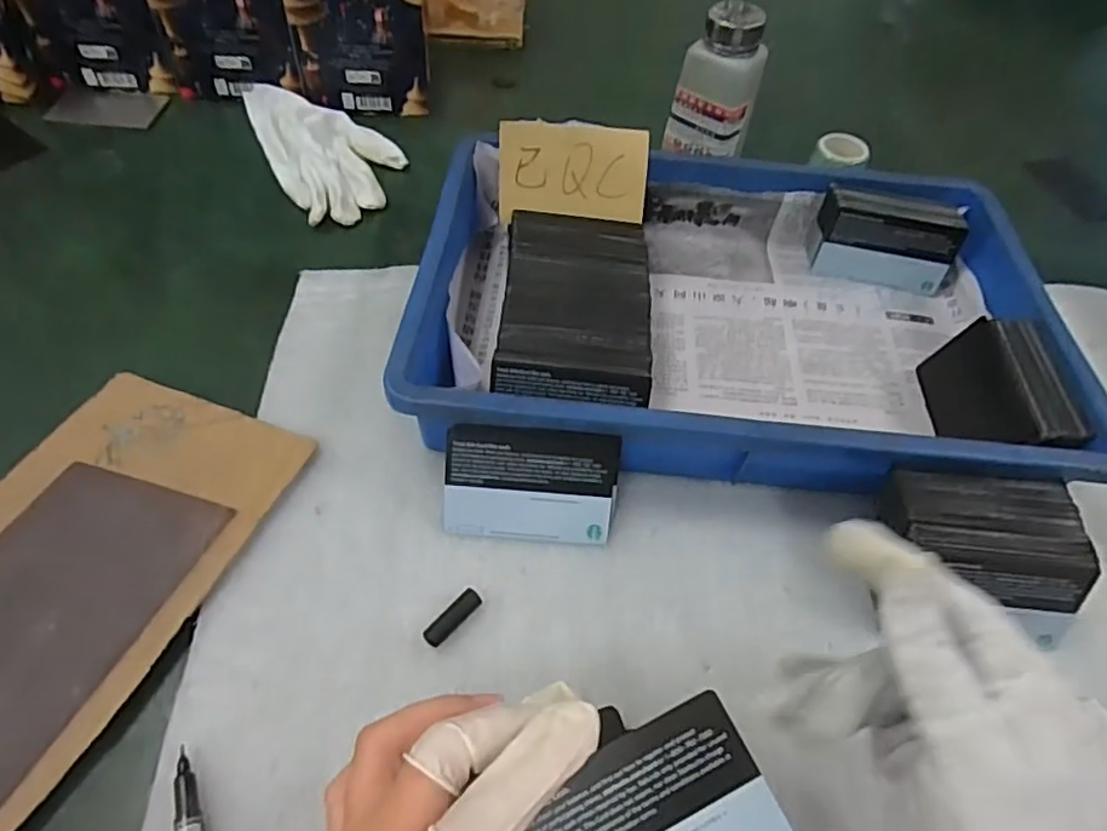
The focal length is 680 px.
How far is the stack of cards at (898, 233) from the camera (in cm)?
47.1
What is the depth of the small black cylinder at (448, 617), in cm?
32.0
